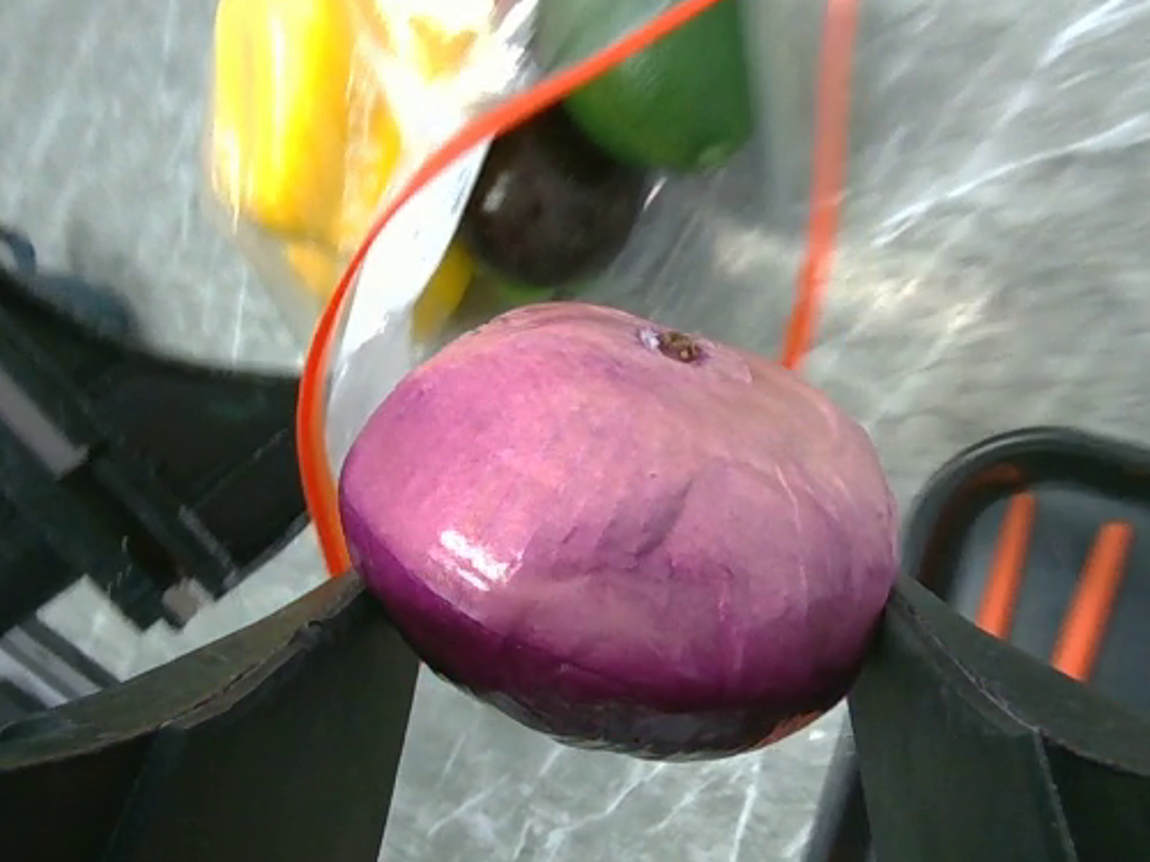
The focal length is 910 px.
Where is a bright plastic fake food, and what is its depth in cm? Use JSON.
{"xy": [615, 520], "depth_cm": 10.4}
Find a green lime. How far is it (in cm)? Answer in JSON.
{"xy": [672, 106], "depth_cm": 24.1}
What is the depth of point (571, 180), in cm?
27.2
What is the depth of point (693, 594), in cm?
10.4
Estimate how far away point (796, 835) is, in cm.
29.6
